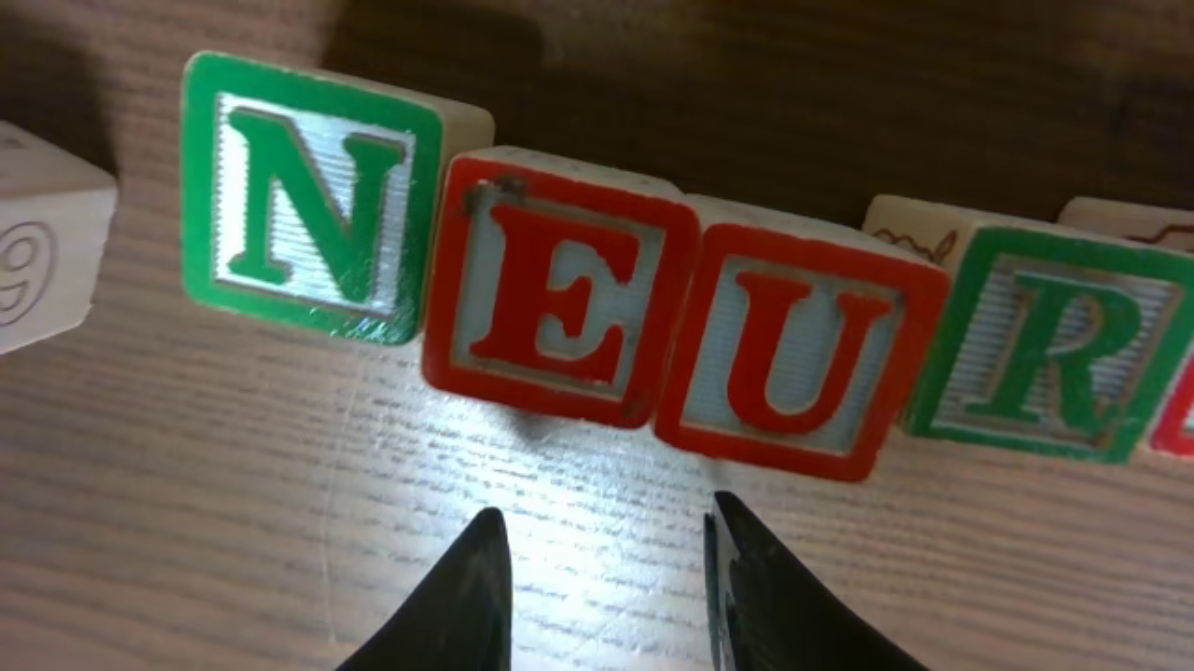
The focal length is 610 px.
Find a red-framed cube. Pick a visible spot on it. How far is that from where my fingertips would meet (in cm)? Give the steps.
Where the fingertips would meet: at (589, 555), depth ≈ 9.5 cm
Red-framed cube: at (569, 233), depth ≈ 6.8 cm
Ahead = object depth − fingertip depth = 6.8 − 9.5 = -2.7 cm
Right of the fingertips ≈ -0.2 cm
Down from the fingertips ≈ -4.6 cm
Distance = √(ahead² + right² + down²) = √((-2.7)² + (-0.2)² + (-4.6)²) = 5.3 cm
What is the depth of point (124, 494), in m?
0.121
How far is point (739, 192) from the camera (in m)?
0.098
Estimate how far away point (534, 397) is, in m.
0.074
